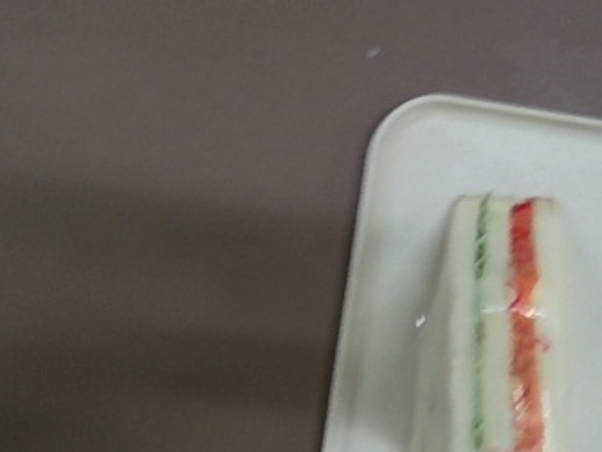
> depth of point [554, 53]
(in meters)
0.335
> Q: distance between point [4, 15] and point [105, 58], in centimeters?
5.6
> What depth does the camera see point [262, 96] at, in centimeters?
35.9
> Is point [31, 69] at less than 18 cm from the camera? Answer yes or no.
No
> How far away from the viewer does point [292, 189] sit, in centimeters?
36.0
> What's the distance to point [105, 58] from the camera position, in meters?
0.370
